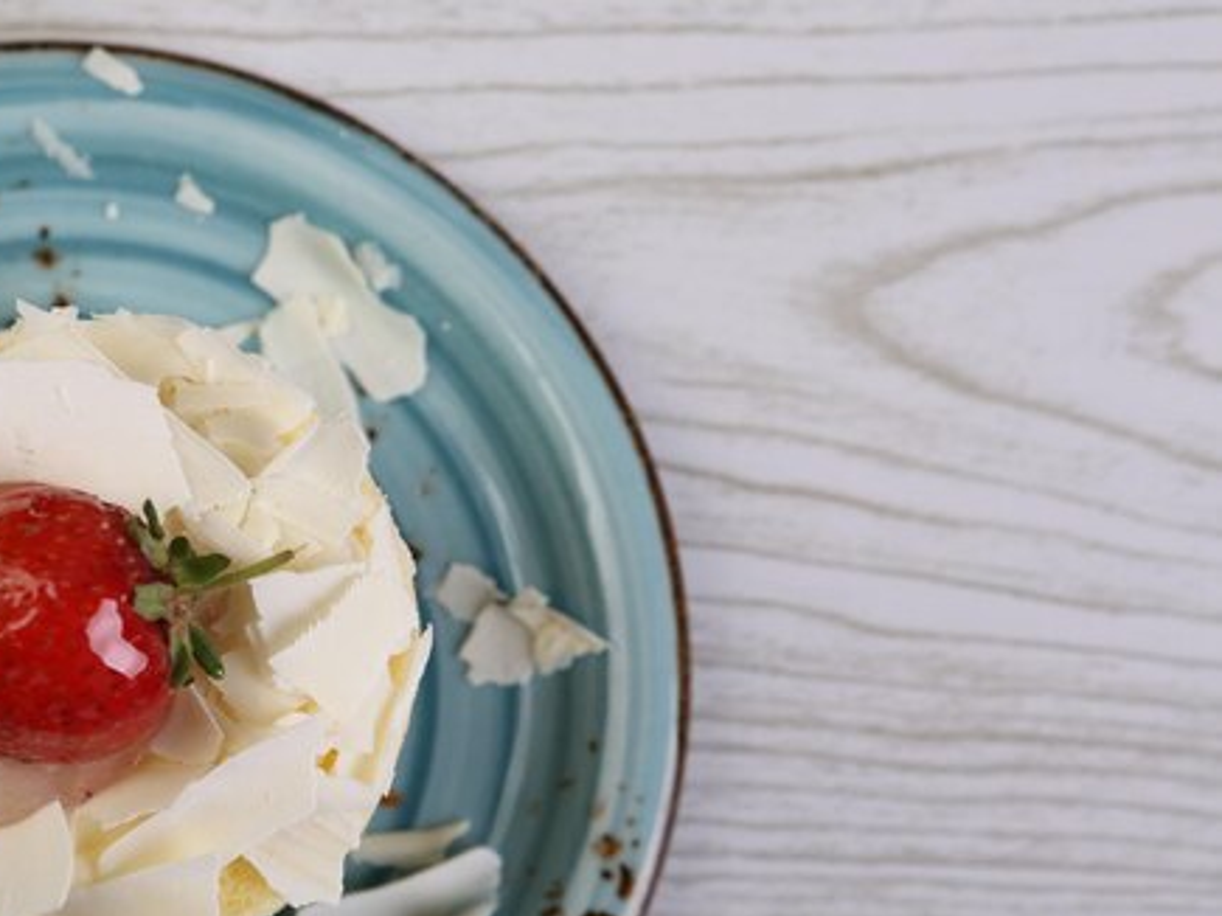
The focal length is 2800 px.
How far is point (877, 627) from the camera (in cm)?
41.5
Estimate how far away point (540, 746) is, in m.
0.397
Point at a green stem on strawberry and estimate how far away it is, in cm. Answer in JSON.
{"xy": [186, 591], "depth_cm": 32.1}
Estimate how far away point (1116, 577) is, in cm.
42.0
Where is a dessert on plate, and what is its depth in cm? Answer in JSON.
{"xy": [88, 639], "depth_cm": 31.3}
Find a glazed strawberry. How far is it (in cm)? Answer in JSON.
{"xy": [7, 627], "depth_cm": 31.5}
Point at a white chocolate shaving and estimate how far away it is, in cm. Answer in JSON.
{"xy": [228, 805], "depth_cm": 33.1}
